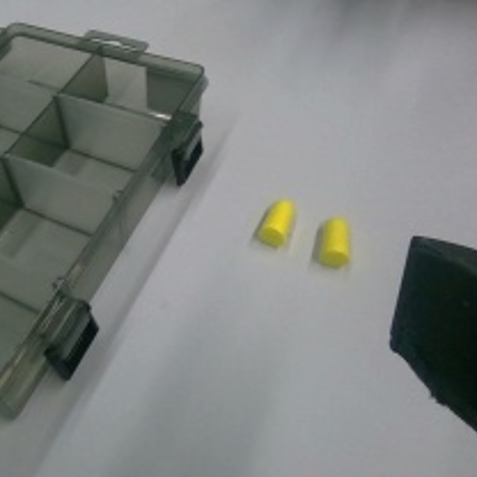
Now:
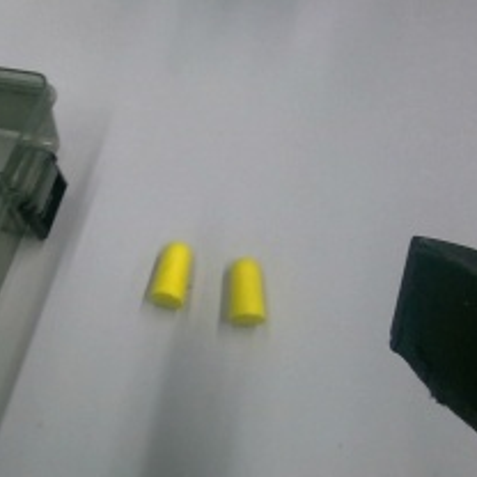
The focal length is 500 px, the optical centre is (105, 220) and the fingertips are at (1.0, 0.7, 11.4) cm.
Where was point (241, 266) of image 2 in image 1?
[332, 222]
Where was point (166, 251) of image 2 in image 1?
[275, 204]
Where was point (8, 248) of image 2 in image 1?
[151, 191]
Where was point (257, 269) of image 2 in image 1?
[345, 225]
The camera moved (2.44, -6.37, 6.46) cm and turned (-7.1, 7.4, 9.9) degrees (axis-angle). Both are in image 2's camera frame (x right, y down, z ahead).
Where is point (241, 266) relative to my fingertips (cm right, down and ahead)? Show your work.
In image 1: (332, 222)
Lens distortion: small
With the camera's turn undone = (332, 222) rotated by (7.1, -7.4, -9.9) degrees = (252, 129)
Disparity in y = 129 - 266 = -137 px
Pixels from centre = 129 - 220 = -91 px
Depth = (focal length * move down - pixels from centre * move ahead) / disparity = (500 * (-6.37) - (-91) * 6.46) / (-137) = (-3185 - (-587.86)) / (-137) = -2597.14 / (-137) = 19.0 cm
Right of the camera = (x - centre x) * depth / focal length = (241 - 105) * 19.0 / 500 = 5.2 cm
Down from the camera = (y - centre y) * depth / focal length = (266 - 220) * 19.0 / 500 = 1.7 cm
Offset = (right, down, depth) - fingertips = (5.2, 1.7, 19.0) - (1.0, 0.7, 11.4) = (4.2, 1.0, 7.6) cm
Would the fingertips close on that exact spot? no
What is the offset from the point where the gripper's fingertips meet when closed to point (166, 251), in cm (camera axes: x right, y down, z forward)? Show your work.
In image 1: (275, 204)
Lens distortion: small
With the camera's turn undone = (275, 204) rotated by (7.1, -7.4, -9.9) degrees = (197, 120)
Disparity in y = 120 - 251 = -131 px
Pixels from centre = 120 - 220 = -100 px
Depth = (focal length * move down - pixels from centre * move ahead) / disparity = (500 * (-6.37) - (-100) * 6.46) / (-131) = (-3185 - (-646)) / (-131) = -2539 / (-131) = 19.4 cm
Right of the camera = (x - centre x) * depth / focal length = (166 - 105) * 19.4 / 500 = 2.4 cm
Down from the camera = (y - centre y) * depth / focal length = (251 - 220) * 19.4 / 500 = 1.2 cm
Offset = (right, down, depth) - fingertips = (2.4, 1.2, 19.4) - (1.0, 0.7, 11.4) = (1.4, 0.5, 8.0) cm
Would the fingertips close on that exact spot? no
